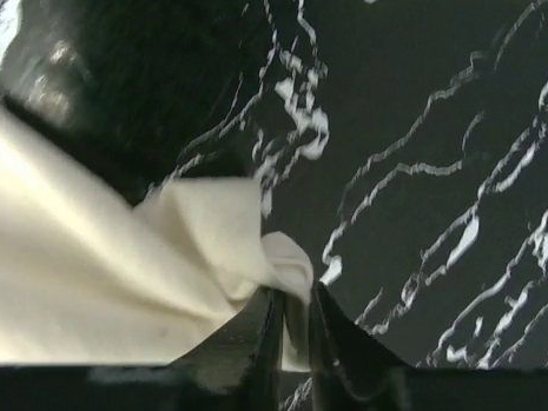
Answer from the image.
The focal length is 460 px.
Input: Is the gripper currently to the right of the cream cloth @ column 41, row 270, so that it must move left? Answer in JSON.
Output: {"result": true}
